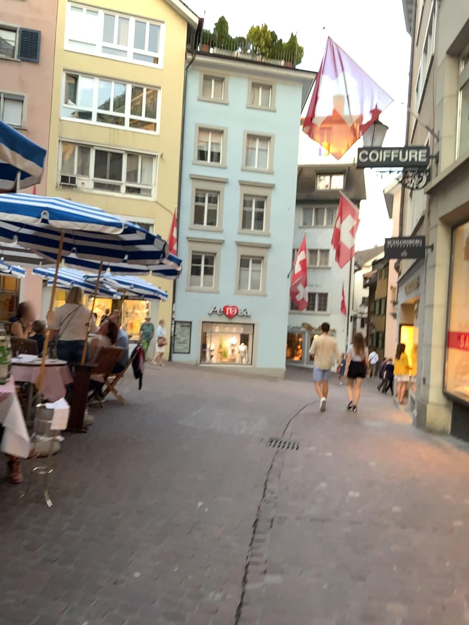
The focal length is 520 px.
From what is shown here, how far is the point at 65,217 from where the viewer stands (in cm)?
422

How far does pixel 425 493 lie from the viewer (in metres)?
4.52

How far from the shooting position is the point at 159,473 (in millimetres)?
4594

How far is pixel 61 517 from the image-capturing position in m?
3.40

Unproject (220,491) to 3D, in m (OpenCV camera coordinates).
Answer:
(-0.11, 1.54, 4.33)

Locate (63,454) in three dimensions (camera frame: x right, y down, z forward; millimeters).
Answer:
(-1584, 1383, 4867)

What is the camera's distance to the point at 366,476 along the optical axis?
4.96m

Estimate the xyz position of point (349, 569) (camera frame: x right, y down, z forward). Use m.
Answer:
(0.68, 1.54, 3.06)

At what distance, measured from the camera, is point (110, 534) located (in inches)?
127

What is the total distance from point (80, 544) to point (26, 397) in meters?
1.03

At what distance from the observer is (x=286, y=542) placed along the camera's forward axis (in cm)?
341

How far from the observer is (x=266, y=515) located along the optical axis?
3877 mm

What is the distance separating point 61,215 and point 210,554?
2.74 m

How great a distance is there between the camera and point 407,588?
2846 millimetres
